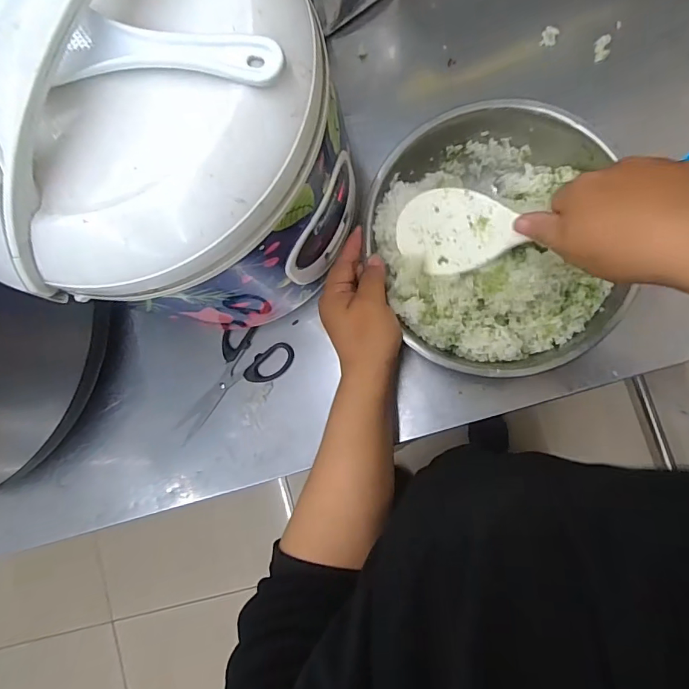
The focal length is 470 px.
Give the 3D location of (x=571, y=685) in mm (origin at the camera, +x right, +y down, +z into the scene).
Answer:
(180, 271, 375)

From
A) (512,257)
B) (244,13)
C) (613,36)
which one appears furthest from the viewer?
(613,36)

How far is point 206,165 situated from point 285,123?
4.9 cm

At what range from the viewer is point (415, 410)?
1.479 feet

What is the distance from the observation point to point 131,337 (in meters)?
0.496

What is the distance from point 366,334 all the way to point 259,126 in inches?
6.43

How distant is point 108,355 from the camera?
0.486 m

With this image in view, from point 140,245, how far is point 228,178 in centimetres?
6.1

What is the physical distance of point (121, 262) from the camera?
259mm

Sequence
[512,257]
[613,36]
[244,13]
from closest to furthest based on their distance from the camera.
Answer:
[244,13] → [512,257] → [613,36]

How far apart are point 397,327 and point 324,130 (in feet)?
0.510

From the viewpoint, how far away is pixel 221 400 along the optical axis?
0.479 meters

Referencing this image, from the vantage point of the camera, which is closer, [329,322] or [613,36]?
[329,322]

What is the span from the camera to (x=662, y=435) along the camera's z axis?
107.0 cm

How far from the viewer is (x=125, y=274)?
262 mm

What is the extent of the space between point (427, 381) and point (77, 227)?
312 millimetres

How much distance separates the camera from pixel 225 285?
314 millimetres

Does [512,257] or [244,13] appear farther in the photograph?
[512,257]

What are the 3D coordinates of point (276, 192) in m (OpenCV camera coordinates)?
(-0.038, -0.085, 0.265)

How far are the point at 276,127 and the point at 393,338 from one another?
17.9cm

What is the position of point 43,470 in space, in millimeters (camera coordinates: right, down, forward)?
(-311, 131, 488)

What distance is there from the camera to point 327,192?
1.065 feet

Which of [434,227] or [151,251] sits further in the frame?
[434,227]
